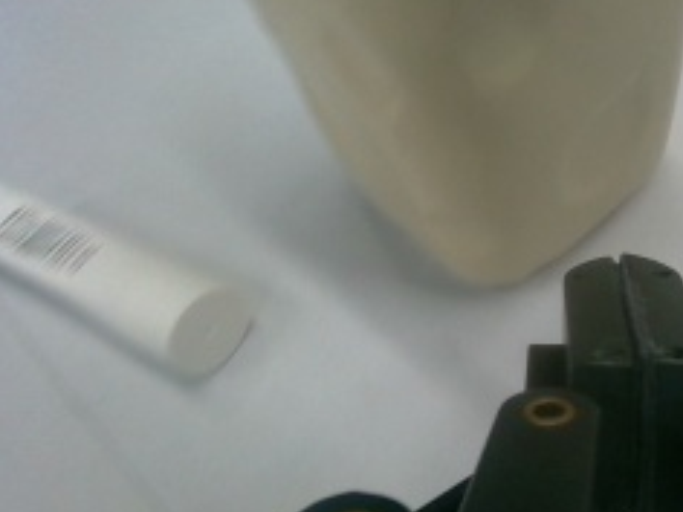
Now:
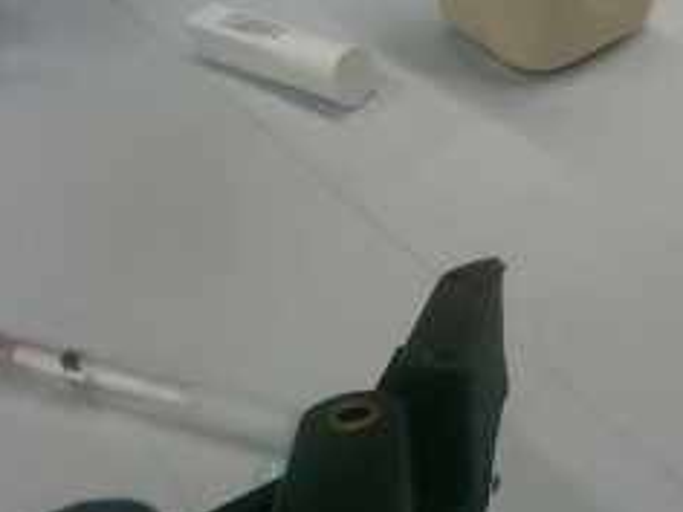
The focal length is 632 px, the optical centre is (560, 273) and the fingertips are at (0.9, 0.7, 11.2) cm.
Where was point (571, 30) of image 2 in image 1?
[544, 231]
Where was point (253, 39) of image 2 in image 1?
[41, 270]
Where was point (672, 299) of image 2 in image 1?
out of view
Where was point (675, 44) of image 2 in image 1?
out of view
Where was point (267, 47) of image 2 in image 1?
[63, 290]
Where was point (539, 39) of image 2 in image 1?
[498, 255]
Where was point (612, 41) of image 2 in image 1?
[610, 212]
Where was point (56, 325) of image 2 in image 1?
out of view
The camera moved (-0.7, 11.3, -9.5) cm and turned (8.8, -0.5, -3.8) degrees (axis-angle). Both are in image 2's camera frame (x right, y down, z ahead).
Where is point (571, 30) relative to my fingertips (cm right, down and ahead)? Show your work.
In image 1: (544, 231)
Lens distortion: small
With the camera's turn undone = (544, 231) rotated by (-8.8, 0.5, 3.8) degrees = (549, 327)
Disparity in y = 327 − 30 = 297 px
Pixels from centre = 327 − 273 = 54 px
Depth = (focal length × move down − pixels from centre × move ahead) ÷ disparity = (632 × 11.3 − 54 × (-9.5)) ÷ 297 = (7141.6 − (-513)) ÷ 297 = 7654.6 ÷ 297 = 25.8 cm
Right of the camera = (x − centre x) × depth ÷ focal length = (571 − 560) × 25.8 ÷ 632 = 0.4 cm
Down from the camera = (y − centre y) × depth ÷ focal length = (30 − 273) × 25.8 ÷ 632 = -9.9 cm
From the fingertips = (right, down, depth) − fingertips = (0.4, -9.9, 25.8) − (0.9, 0.7, 11.2) = (-0.5, -10.6, 14.6) cm
Between the fingers? no
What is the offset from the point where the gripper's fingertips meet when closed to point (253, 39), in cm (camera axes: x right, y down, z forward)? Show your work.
In image 1: (41, 270)
Lens distortion: small
With the camera's turn undone = (41, 270) rotated by (-8.8, 0.5, 3.8) degrees = (45, 333)
Disparity in y = 333 − 39 = 294 px
Pixels from centre = 333 − 273 = 60 px
Depth = (focal length × move down − pixels from centre × move ahead) ÷ disparity = (632 × 11.3 − 60 × (-9.5)) ÷ 294 = (7141.6 − (-570)) ÷ 294 = 7711.6 ÷ 294 = 26.2 cm
Right of the camera ≈ -12.9 cm
Down from the camera ≈ -9.8 cm
From the fingertips = (right, down, depth) − fingertips = (-12.9, -9.8, 26.2) − (0.9, 0.7, 11.2) = (-13.8, -10.5, 15.0) cm
Between the fingers? no
